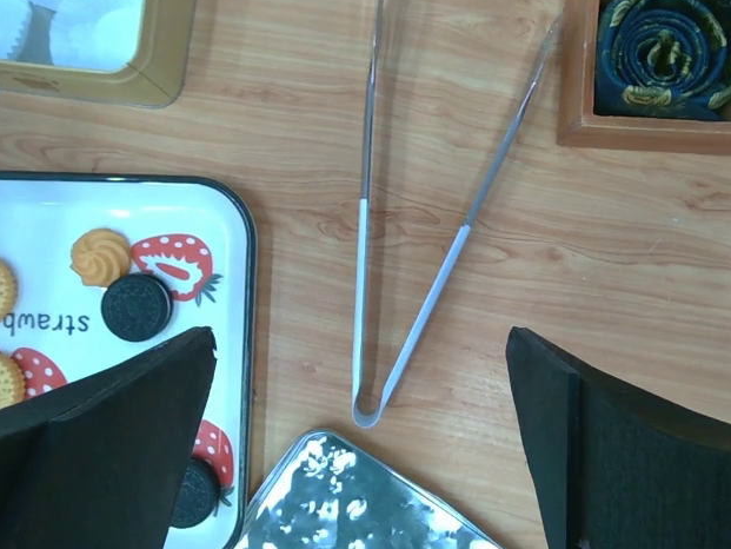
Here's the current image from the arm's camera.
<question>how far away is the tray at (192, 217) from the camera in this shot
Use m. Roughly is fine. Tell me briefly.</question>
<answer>Maybe 0.35 meters.</answer>
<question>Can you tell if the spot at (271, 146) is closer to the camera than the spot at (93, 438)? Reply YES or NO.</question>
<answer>NO</answer>
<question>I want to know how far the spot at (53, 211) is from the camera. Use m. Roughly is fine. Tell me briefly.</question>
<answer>Its depth is about 0.36 meters.</answer>
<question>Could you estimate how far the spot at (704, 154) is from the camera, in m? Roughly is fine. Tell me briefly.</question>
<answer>0.33 meters.</answer>
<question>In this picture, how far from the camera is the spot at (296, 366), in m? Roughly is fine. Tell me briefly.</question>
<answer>Looks like 0.35 meters.</answer>
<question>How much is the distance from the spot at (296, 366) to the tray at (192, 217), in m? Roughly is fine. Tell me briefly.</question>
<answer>Just about 0.13 meters.</answer>
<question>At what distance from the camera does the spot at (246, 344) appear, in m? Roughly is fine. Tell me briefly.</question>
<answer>It's roughly 0.33 meters from the lens.</answer>
